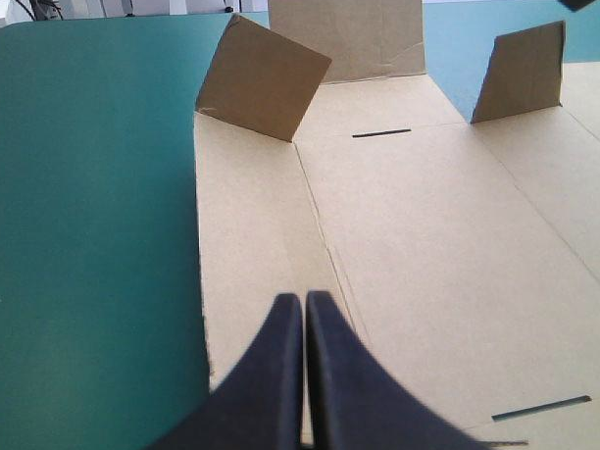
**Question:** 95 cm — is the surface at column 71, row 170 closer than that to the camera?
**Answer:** Yes.

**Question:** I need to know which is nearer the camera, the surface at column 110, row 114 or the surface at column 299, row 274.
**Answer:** surface at column 299, row 274

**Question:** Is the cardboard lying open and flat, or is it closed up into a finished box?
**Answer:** It is lying open and mostly flat, with some flaps folded up.

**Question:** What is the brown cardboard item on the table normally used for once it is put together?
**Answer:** It is normally used as a box for packing, storing or shipping things.

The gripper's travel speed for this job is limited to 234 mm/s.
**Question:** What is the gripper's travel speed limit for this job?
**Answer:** The gripper's travel speed limit is 234 mm/s.

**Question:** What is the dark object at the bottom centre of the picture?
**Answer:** It looks like the dark, pointed tips of the gripper.

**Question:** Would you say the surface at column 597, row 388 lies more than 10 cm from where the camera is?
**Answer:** Yes.

